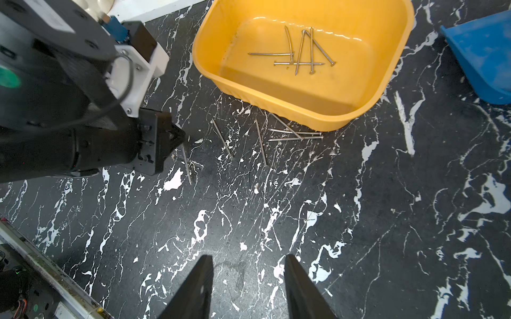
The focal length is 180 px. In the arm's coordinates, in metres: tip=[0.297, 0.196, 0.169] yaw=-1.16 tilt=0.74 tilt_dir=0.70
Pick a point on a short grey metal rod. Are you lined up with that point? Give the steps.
Short grey metal rod: at (211, 120)
Going straight down, the gripper lands at: (277, 230)
Offset right in the image: about -0.105 m
Offset up in the image: about 0.159 m
Image right, in the arm's axes = (cos(yaw), sin(yaw)) = (cos(-1.16), sin(-1.16)) = (0.399, -0.917)
Image up, in the arm's axes = (-sin(yaw), cos(yaw)) = (0.917, 0.399)
Move = offset right * image right + offset up * image up = -0.105 * (0.399, -0.917) + 0.159 * (0.917, 0.399) = (0.104, 0.160) m
Goal = tip + move = (0.297, 0.196) + (0.104, 0.160) = (0.401, 0.356) m
Distance to move = sqrt(0.104^2 + 0.160^2) = 0.191 m
Lined up (within 0.02 m)? 0.191 >= 0.02, so no
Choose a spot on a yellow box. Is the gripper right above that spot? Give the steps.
Yellow box: at (362, 30)
Going straight down, the gripper lands at: (277, 230)
Offset right in the image: about 0.124 m
Offset up in the image: about 0.247 m
Image right, in the arm's axes = (cos(yaw), sin(yaw)) = (cos(-1.16), sin(-1.16)) = (0.399, -0.917)
Image up, in the arm's axes = (-sin(yaw), cos(yaw)) = (0.917, 0.399)
Move = offset right * image right + offset up * image up = 0.124 * (0.399, -0.917) + 0.247 * (0.917, 0.399) = (0.276, -0.015) m
Goal = tip + move = (0.297, 0.196) + (0.276, -0.015) = (0.573, 0.181) m
Distance to move = sqrt(0.276^2 + (-0.015)^2) = 0.276 m
Lined up (within 0.02 m)? 0.276 >= 0.02, so no
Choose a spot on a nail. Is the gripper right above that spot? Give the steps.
Nail: at (291, 129)
Going straight down, the gripper lands at: (277, 230)
Offset right in the image: about 0.024 m
Offset up in the image: about 0.132 m
Image right, in the arm's axes = (cos(yaw), sin(yaw)) = (cos(-1.16), sin(-1.16)) = (0.399, -0.917)
Image up, in the arm's axes = (-sin(yaw), cos(yaw)) = (0.917, 0.399)
Move = offset right * image right + offset up * image up = 0.024 * (0.399, -0.917) + 0.132 * (0.917, 0.399) = (0.131, 0.031) m
Goal = tip + move = (0.297, 0.196) + (0.131, 0.031) = (0.428, 0.227) m
Distance to move = sqrt(0.131^2 + 0.031^2) = 0.135 m
Lined up (within 0.02 m)? 0.135 >= 0.02, so no
